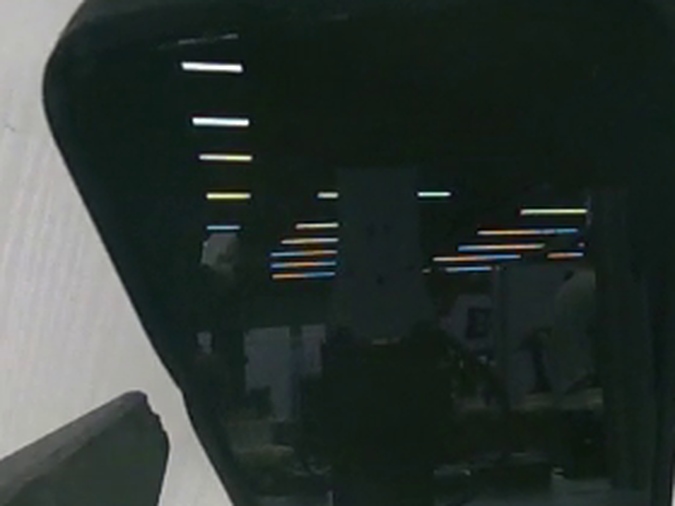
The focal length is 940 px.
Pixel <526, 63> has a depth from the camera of 10.6 cm.
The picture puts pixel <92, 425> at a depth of 13.0 cm.
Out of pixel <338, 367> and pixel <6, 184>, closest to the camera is pixel <338, 367>.
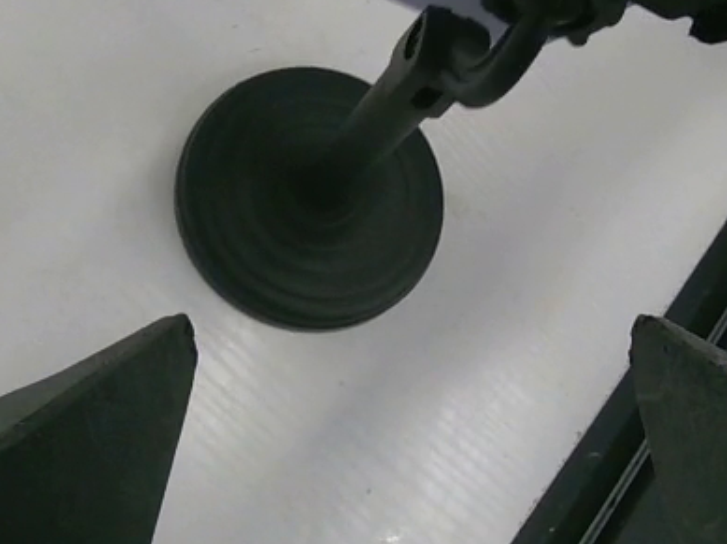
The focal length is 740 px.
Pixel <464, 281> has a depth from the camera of 32.7 cm.
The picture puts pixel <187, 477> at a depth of 27.9 cm.
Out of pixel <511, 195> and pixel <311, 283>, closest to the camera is pixel <311, 283>.
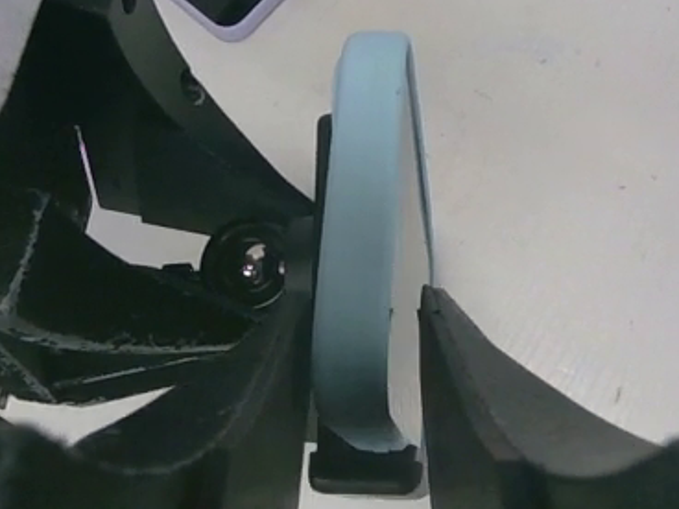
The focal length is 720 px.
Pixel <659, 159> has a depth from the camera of 35.2 cm.
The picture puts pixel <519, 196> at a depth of 35.9 cm.
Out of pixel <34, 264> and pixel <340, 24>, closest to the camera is pixel <34, 264>.
